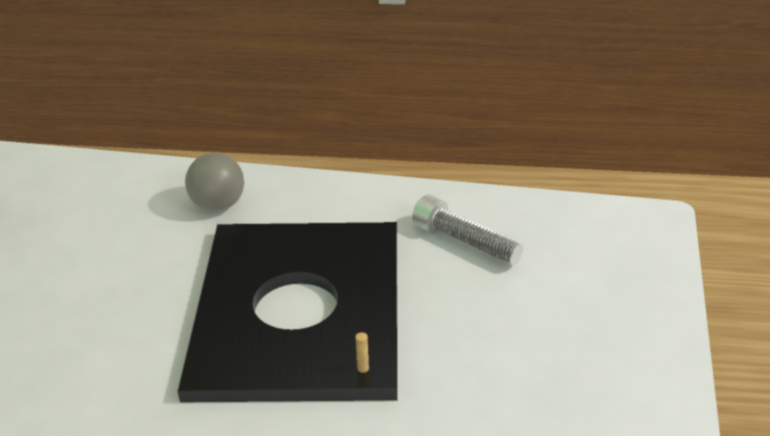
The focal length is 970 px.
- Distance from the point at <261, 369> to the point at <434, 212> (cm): 18
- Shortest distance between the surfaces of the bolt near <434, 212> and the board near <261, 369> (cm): 1
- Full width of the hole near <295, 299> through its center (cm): 5
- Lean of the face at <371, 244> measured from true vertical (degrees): 90
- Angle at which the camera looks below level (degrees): 37
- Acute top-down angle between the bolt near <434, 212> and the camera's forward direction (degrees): 49
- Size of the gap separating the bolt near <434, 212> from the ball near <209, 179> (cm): 13
